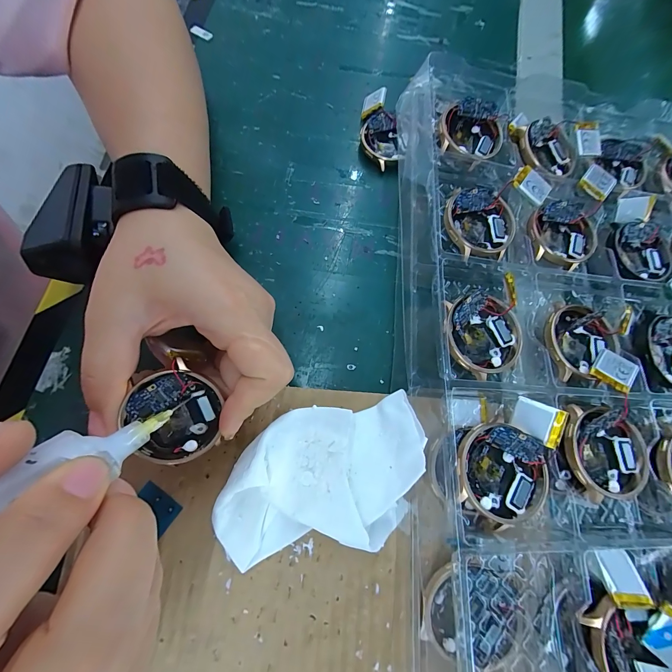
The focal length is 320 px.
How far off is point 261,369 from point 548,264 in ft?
0.625

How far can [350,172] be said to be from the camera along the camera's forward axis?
0.796ft

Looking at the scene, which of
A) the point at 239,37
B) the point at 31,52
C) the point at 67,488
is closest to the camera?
the point at 67,488

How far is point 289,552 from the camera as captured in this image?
163 mm

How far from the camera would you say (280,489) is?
16.1 cm

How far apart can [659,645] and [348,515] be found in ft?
0.487

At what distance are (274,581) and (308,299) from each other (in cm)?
15.8

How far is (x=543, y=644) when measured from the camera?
0.143m

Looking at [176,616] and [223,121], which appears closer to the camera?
[176,616]

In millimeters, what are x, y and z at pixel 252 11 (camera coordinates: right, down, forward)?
(-75, -293, 285)

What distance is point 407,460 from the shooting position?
0.512 feet

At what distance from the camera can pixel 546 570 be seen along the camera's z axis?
0.152 meters

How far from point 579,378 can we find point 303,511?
0.545 feet

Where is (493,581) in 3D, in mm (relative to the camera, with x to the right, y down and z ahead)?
(73, 114, 147)

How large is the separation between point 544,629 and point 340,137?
12.88 inches

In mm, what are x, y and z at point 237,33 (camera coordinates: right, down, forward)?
(-87, -268, 280)

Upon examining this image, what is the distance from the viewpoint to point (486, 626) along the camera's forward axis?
0.463 feet

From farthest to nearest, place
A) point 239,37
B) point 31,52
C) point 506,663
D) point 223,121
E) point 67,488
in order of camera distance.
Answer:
point 239,37
point 223,121
point 31,52
point 506,663
point 67,488

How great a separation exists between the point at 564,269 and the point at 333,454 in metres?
0.185

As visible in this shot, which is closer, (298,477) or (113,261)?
(113,261)

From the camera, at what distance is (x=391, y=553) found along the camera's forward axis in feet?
0.540

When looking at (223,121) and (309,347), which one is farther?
(223,121)

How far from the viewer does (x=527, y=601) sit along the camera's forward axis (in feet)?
0.481
